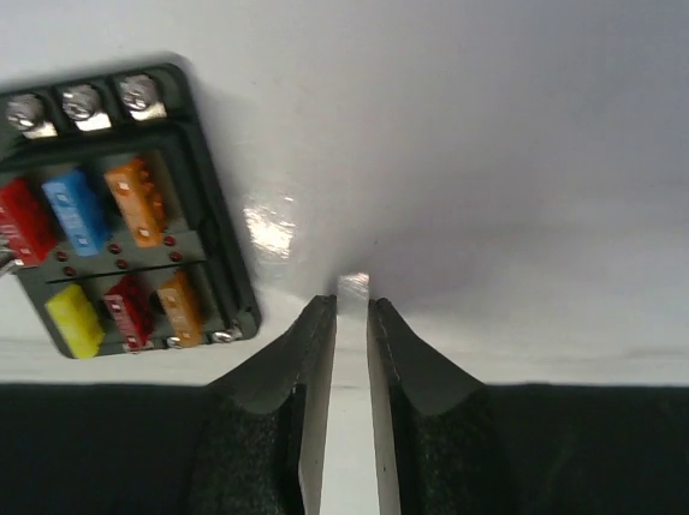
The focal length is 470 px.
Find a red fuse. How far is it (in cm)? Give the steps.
Location: (21, 217)
Edges: (0, 187), (45, 257)
Size in the image = √((45 - 0)² + (257 - 187)²) = 83 px
True size ≈ 1.9 cm
Distance from the camera = focal length · true size / size in the image = 470 · 1.9 / 83 = 10.8 cm
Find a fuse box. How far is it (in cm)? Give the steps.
Location: (100, 199)
Edges: (80, 74), (128, 352)
Size in the image = √((128 - 80)² + (352 - 74)²) = 282 px
True size ≈ 7.7 cm
Distance from the camera = focal length · true size / size in the image = 470 · 7.7 / 282 = 12.8 cm
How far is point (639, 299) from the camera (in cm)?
15.1
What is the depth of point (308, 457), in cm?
7.2
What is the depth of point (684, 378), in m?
0.167
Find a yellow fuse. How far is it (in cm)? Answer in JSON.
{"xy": [73, 316], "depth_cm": 12.6}
